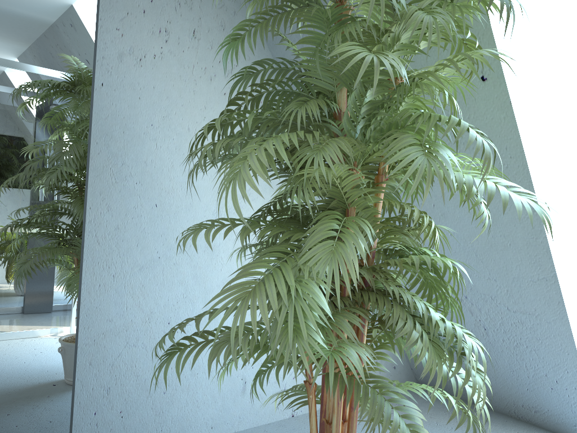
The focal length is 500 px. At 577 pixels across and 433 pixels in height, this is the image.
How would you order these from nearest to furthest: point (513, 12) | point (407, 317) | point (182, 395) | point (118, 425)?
point (513, 12) → point (407, 317) → point (118, 425) → point (182, 395)

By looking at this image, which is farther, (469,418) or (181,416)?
(181,416)

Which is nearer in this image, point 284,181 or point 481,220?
point 481,220

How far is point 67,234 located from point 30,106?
0.49m

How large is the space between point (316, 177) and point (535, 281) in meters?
1.56

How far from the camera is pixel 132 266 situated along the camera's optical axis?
2080 mm

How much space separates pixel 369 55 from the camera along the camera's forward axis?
3.11 ft

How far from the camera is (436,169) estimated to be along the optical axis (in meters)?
0.96

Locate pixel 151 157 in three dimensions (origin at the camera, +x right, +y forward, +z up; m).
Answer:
(-0.58, 2.12, 0.25)

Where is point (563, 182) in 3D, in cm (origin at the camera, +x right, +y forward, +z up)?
(115, 210, 14)

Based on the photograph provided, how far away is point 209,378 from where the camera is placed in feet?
7.67

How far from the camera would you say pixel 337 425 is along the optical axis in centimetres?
132

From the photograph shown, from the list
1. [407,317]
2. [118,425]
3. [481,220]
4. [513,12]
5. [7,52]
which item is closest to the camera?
[513,12]

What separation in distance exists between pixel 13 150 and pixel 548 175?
2.05m

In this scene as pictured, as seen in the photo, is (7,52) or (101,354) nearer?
(7,52)

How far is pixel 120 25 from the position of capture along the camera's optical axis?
201cm

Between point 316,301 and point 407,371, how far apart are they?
256 cm

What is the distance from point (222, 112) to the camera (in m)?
1.39

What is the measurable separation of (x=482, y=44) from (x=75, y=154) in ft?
5.11

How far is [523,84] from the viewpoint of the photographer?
1843mm

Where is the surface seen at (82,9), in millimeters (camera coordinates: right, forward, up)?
(-797, 1934, 801)

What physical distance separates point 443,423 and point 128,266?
1871 millimetres

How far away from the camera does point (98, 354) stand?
200 centimetres
